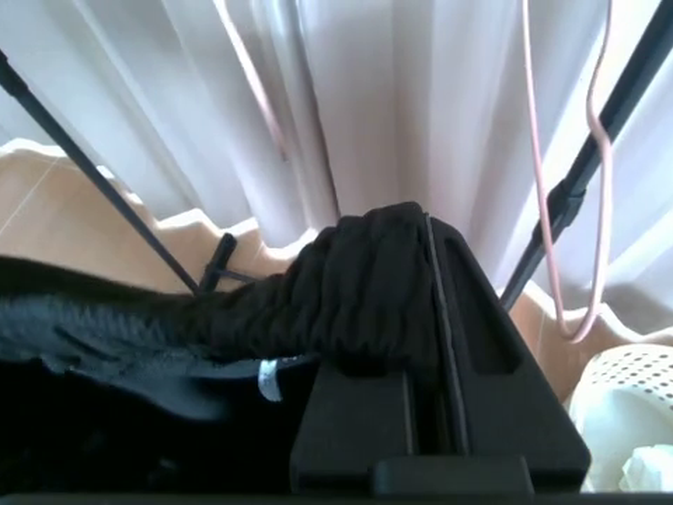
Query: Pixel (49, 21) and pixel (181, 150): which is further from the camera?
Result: Pixel (181, 150) lies farther out.
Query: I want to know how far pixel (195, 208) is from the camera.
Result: Looks like 144.9 cm.
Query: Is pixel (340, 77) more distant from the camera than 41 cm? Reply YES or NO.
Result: YES
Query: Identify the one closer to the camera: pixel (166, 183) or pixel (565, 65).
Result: Pixel (565, 65) is nearer.
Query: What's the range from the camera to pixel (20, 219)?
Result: Depth: 156.7 cm.
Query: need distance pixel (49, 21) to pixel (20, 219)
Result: About 90.0 cm, straight-line.
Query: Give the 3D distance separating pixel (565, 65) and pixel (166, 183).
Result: Close to 110.7 cm.
